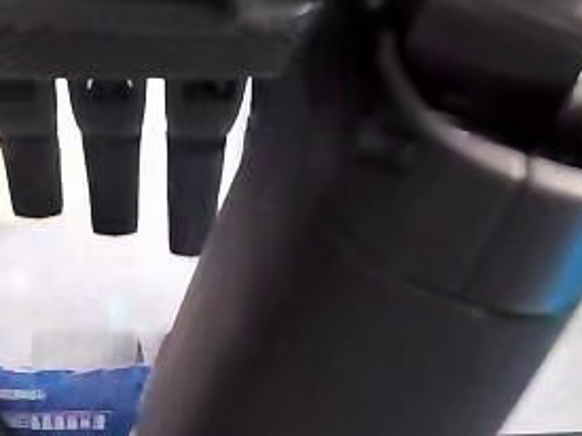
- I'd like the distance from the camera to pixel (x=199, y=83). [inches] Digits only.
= 5.3
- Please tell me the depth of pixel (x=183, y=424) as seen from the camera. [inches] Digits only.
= 3.1
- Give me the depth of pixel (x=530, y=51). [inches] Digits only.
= 2.2
